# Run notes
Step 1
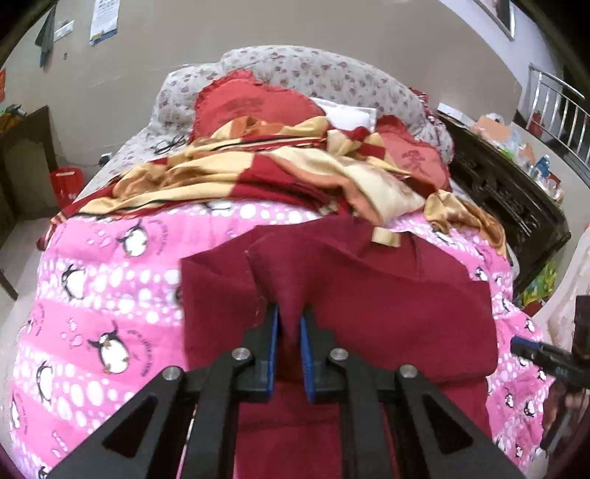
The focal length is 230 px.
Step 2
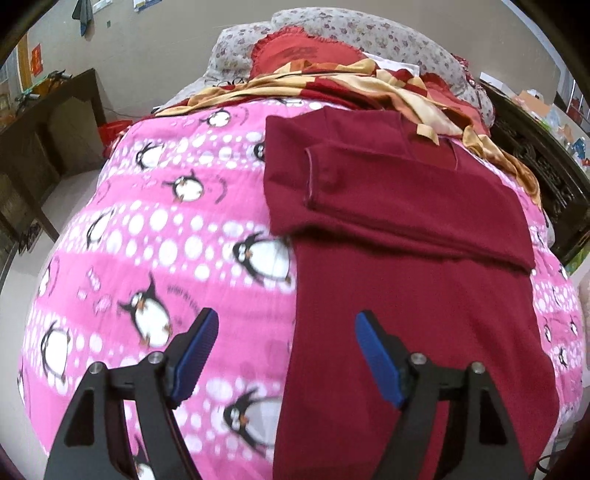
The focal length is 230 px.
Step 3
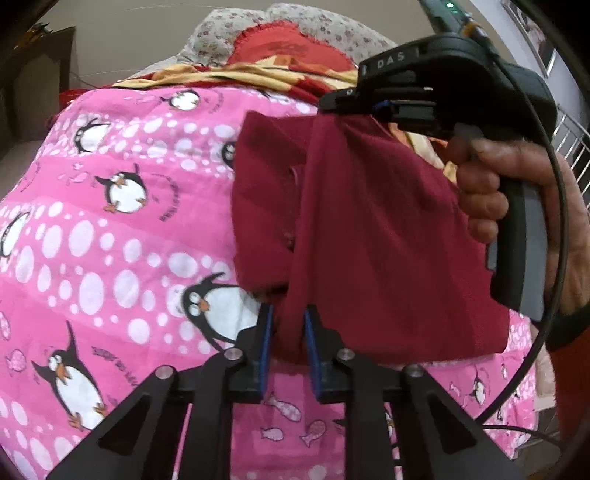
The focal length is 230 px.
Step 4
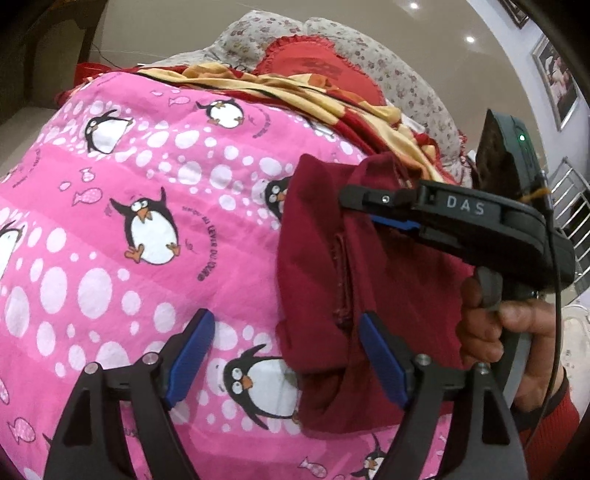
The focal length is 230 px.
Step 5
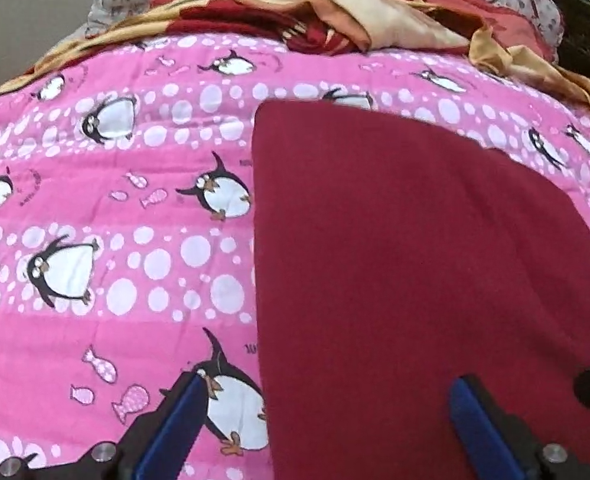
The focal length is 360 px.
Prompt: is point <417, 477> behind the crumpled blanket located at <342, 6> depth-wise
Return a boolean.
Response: False

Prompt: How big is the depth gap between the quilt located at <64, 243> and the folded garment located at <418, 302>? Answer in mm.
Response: Approximately 77 mm.

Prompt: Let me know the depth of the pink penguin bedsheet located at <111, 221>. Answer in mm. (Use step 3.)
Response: Around 116 mm.

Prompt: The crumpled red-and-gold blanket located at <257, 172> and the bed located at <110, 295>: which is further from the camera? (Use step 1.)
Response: Looks like the crumpled red-and-gold blanket.

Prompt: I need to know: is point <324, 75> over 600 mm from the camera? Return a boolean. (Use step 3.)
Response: False

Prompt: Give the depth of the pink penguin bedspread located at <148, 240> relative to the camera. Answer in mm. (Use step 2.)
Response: 182 mm.

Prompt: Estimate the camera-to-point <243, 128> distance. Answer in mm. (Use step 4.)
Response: It's 177 mm away.

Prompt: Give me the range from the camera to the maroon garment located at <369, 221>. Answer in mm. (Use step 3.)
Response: 139 mm, roughly.

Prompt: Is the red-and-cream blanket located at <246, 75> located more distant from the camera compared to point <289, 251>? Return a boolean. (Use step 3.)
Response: True

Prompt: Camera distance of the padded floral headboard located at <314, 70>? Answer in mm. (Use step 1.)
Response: About 613 mm from the camera.

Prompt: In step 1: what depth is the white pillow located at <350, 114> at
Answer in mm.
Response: The white pillow located at <350, 114> sits about 653 mm away.

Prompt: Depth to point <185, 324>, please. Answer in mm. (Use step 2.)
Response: Approximately 157 mm.

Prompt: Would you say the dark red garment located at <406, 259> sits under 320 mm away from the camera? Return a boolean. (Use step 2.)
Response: True

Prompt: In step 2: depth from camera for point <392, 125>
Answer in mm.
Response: Somewhere near 252 mm.

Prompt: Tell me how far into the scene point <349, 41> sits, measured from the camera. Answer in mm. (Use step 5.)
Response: It's about 320 mm away.

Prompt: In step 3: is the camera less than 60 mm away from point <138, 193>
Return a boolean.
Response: False

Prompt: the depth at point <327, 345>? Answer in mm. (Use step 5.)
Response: Looks like 116 mm.

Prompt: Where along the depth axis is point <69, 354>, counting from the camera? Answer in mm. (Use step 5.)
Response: Roughly 159 mm.

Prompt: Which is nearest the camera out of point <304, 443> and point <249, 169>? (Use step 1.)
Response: It looks like point <304, 443> is nearer.

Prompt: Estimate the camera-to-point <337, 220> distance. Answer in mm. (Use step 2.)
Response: I'd say 187 mm.

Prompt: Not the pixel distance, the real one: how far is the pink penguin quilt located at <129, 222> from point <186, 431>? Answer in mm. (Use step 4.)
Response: Just about 118 mm.

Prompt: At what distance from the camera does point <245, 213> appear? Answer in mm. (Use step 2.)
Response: 217 mm, roughly.

